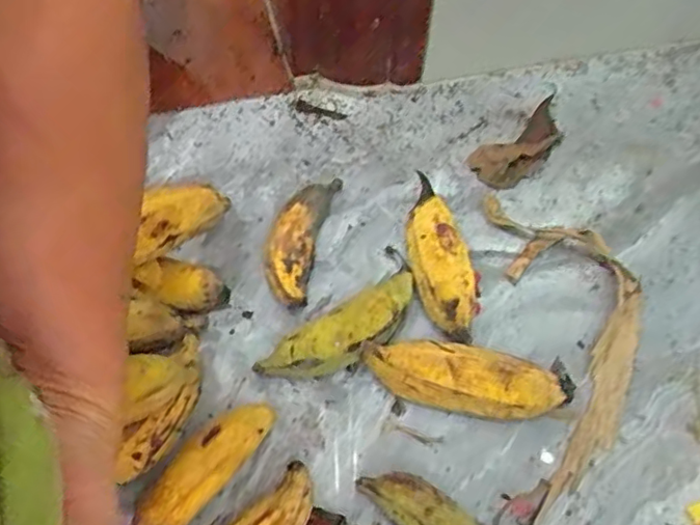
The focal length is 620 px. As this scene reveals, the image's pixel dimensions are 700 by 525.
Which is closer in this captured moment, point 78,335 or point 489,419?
point 78,335

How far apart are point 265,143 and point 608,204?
0.896ft

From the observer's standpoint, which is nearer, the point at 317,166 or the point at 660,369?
the point at 660,369

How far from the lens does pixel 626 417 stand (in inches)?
15.17

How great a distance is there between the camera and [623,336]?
16.35 inches

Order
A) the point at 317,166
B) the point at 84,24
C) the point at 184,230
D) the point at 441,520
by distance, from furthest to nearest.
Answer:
the point at 317,166
the point at 184,230
the point at 441,520
the point at 84,24

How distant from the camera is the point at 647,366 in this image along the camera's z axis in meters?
0.408

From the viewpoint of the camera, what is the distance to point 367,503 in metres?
0.355

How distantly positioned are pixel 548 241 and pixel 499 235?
0.036 metres

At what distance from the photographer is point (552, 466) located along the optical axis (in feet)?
1.211

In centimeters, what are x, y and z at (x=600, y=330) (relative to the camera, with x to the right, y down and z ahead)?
(16.8, 4.6, 41.5)

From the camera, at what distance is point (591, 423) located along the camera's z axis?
383mm

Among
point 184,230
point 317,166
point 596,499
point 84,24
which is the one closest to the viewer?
point 84,24

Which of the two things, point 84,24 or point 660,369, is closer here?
point 84,24

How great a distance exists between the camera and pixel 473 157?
19.52 inches

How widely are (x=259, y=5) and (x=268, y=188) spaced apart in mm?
211

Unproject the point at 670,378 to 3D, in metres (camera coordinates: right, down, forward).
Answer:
(0.208, 0.075, 0.402)

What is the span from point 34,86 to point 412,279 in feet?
0.870

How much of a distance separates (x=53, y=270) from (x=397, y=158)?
314mm

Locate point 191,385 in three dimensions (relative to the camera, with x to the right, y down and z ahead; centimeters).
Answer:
(-9.4, 7.3, 36.9)

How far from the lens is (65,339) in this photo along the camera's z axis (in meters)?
0.244

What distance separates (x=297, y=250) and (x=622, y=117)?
1.062 ft

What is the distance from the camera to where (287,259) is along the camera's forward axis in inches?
16.57
